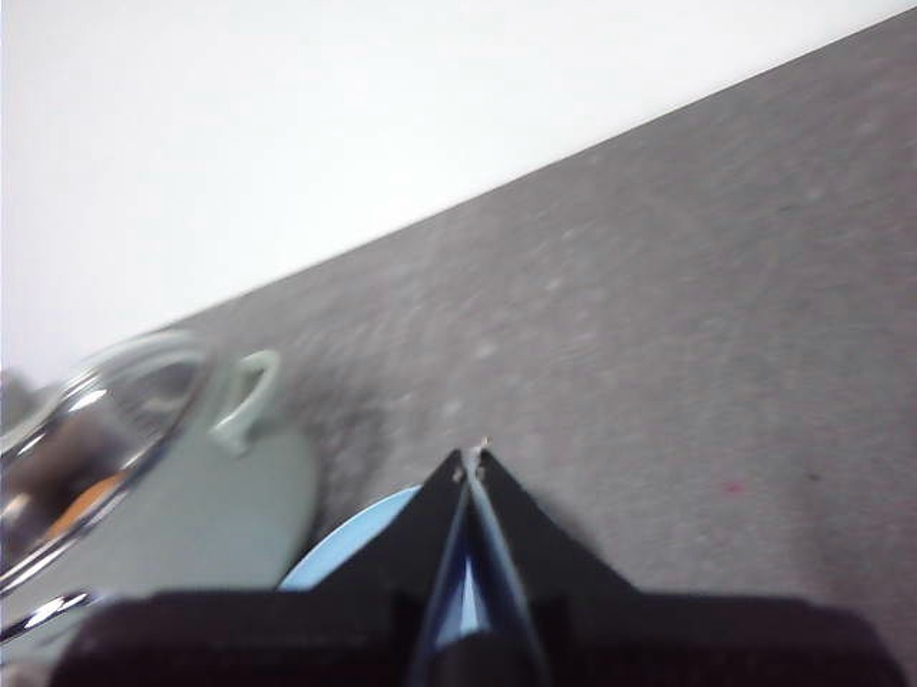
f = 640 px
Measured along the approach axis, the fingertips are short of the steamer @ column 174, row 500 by 17.3 centimetres.
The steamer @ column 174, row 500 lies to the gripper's left.
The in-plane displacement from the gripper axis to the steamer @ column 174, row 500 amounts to 15.5 centimetres to the left and 12.9 centimetres down.
